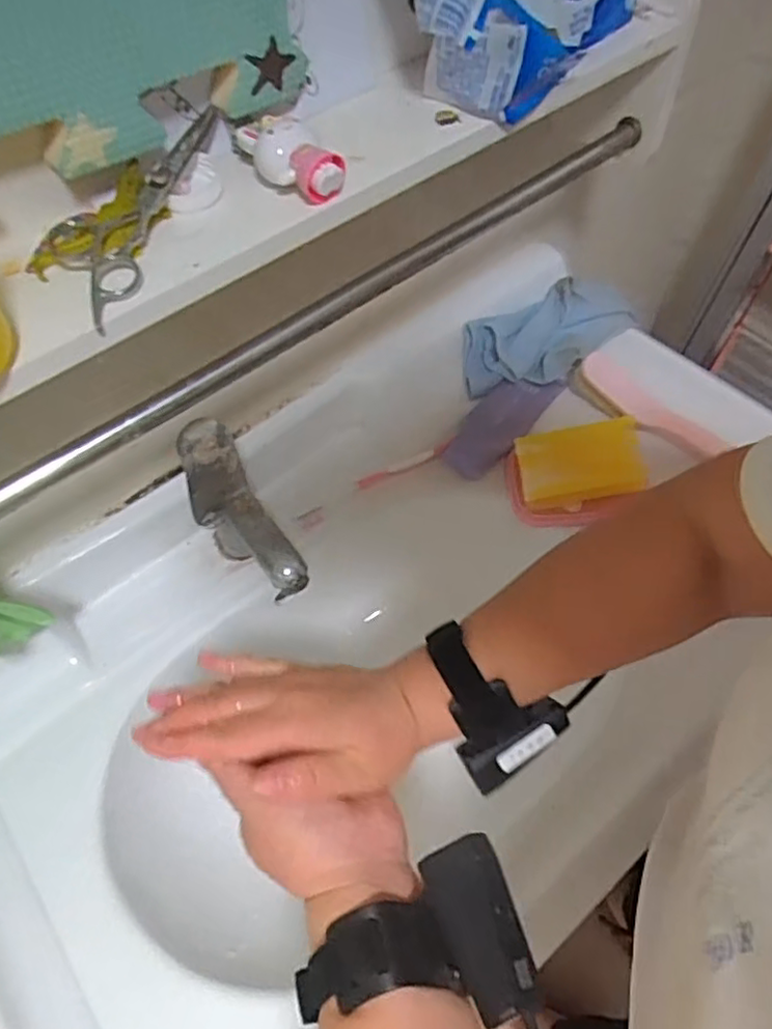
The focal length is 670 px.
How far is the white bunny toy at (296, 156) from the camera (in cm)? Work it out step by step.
Endpoints: (243, 125), (335, 198)
True size ≈ 6.6 cm
Apparent size = √((335 - 243)² + (198 - 125)²) = 117 px
Distance from the camera = focal length × true size / apparent size = 670 × 6.6 / 117 = 37.8 cm
